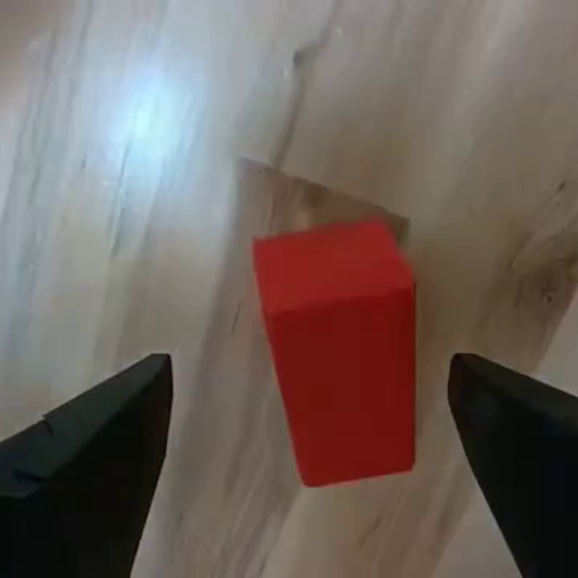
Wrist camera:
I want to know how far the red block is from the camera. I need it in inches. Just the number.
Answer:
3.9
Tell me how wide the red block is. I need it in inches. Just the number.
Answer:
1.1
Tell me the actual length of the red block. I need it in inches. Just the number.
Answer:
2.2
